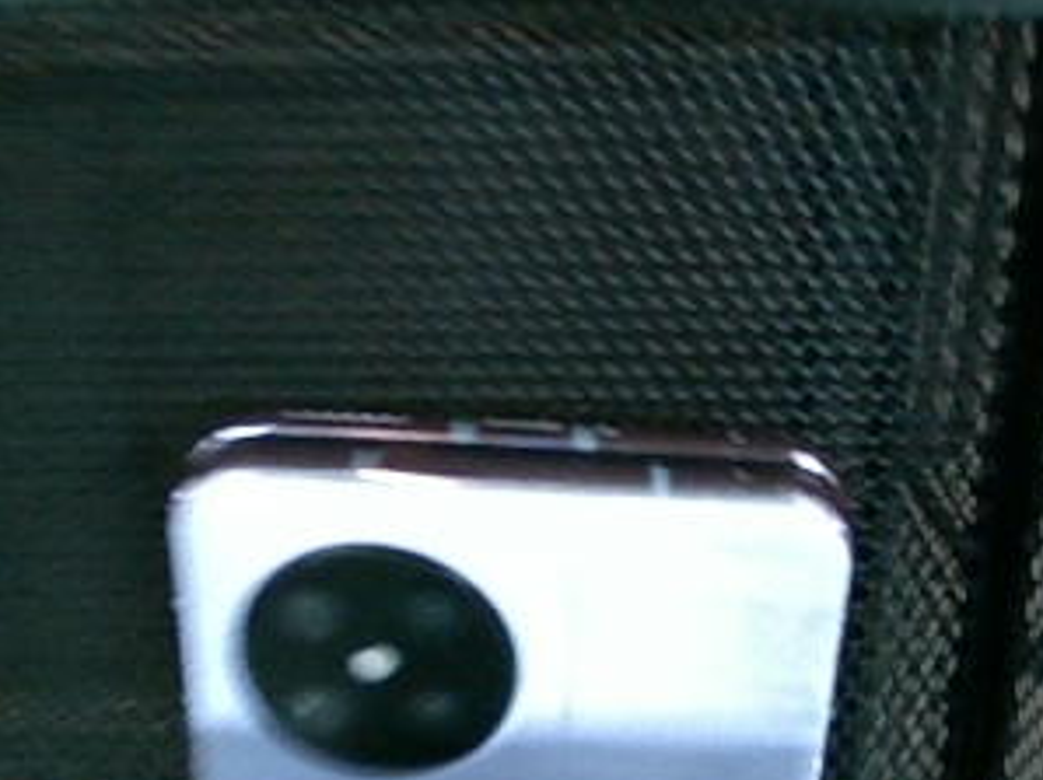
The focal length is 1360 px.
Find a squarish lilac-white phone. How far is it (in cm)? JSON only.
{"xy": [516, 750], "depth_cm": 17.3}
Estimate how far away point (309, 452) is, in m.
0.160
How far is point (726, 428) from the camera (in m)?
0.308
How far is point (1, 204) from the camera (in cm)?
28.4
